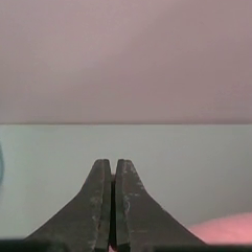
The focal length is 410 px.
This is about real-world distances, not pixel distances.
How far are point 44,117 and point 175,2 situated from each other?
1.062 feet

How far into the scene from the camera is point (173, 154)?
802 millimetres

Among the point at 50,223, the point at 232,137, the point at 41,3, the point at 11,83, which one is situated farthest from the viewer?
the point at 232,137

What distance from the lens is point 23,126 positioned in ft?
2.56

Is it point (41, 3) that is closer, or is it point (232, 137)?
point (41, 3)

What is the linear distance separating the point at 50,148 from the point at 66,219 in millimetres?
675

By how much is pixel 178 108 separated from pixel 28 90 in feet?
0.97

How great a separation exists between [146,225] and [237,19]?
65.2 centimetres

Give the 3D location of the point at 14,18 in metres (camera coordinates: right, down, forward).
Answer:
(-0.168, -0.162, 0.608)

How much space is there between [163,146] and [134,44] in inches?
8.92

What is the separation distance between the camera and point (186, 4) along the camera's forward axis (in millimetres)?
643

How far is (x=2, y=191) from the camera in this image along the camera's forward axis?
2.212 feet

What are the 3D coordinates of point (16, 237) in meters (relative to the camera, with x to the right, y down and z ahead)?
(-0.167, 0.170, 0.620)

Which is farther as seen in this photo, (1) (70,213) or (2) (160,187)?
(2) (160,187)

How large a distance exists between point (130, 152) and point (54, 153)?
0.467ft

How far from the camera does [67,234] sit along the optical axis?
0.08m

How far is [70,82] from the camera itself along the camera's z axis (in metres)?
0.72

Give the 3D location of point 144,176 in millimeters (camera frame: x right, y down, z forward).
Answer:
(34, 92, 752)

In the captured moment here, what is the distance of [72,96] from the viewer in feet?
2.46

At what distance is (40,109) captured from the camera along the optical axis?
75.8 centimetres

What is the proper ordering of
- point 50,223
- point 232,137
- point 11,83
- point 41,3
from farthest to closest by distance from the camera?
point 232,137, point 11,83, point 41,3, point 50,223

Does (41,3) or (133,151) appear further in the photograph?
(133,151)

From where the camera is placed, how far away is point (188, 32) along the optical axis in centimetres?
68.5
